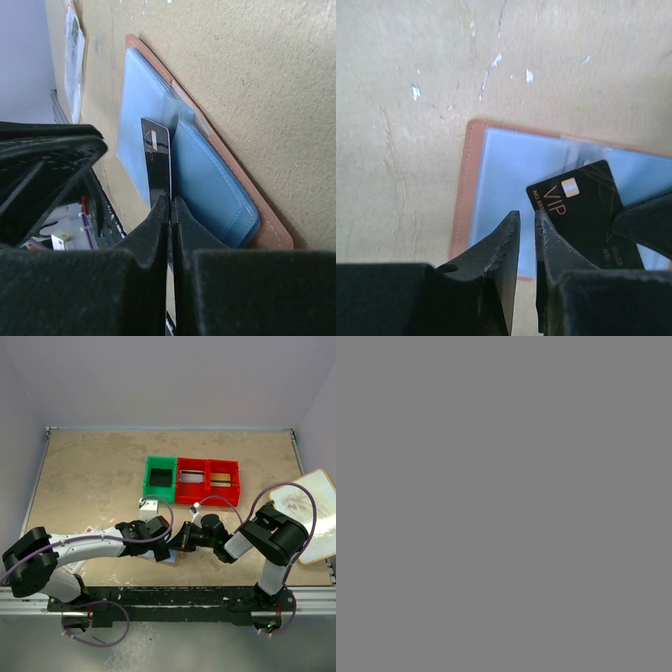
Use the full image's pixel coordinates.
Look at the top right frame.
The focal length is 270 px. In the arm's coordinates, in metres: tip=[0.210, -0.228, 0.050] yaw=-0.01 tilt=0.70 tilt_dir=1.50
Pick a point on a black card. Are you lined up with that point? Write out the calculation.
Black card: pixel (581, 206)
Spot straight below the gripper: (527, 201)
Offset right in the picture ≈ 0.034 m
Offset up in the picture ≈ -0.003 m
Picture right, in the arm's axes = (cos(yaw), sin(yaw)) = (cos(-0.01), sin(-0.01)) = (1.000, -0.010)
Picture up, in the arm's axes = (-sin(yaw), cos(yaw)) = (0.010, 1.000)
Move = offset right × picture right + offset up × picture up = 0.034 × (1.000, -0.010) + (-0.003) × (0.010, 1.000) = (0.034, -0.003) m
New position = tip + move = (0.210, -0.228) + (0.034, -0.003) = (0.244, -0.231) m
Distance to move = √(0.034² + (-0.003)²) = 0.034 m
Lined up (within 0.02 m)? 0.034 ≥ 0.02, so no
